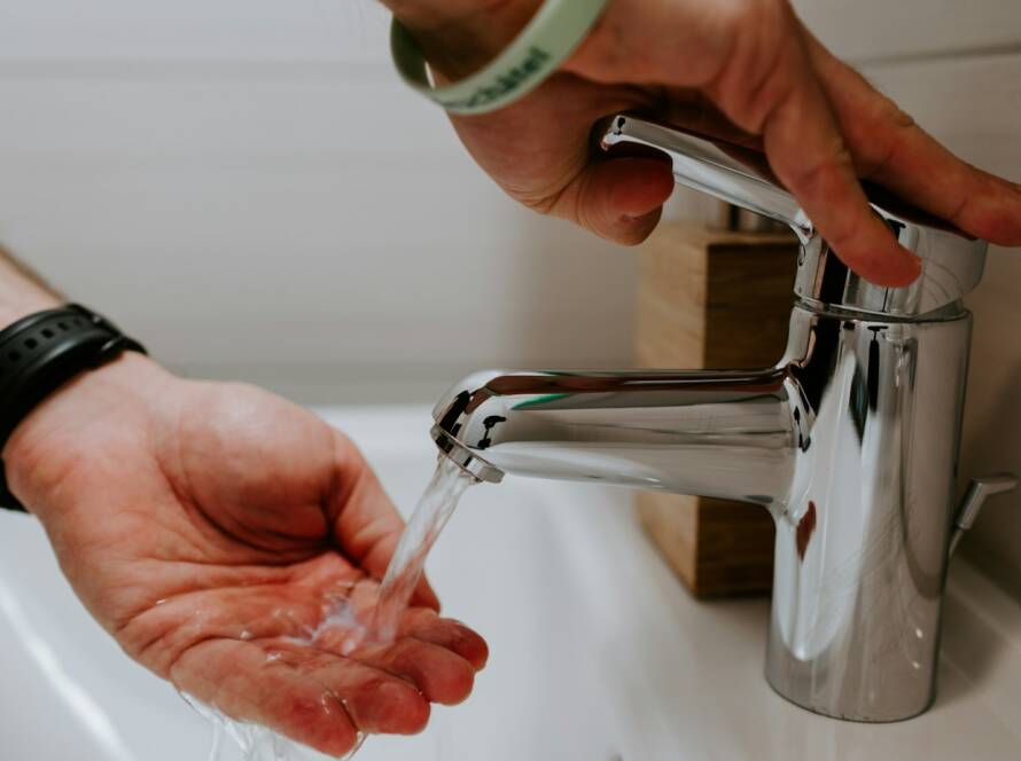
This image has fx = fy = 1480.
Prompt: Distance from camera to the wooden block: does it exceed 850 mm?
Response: no

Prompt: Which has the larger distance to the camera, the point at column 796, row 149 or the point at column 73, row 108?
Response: point at column 73, row 108

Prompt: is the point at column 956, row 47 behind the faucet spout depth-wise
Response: yes

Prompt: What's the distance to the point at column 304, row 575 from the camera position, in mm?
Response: 533

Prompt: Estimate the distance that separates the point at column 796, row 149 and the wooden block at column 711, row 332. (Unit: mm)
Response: 162

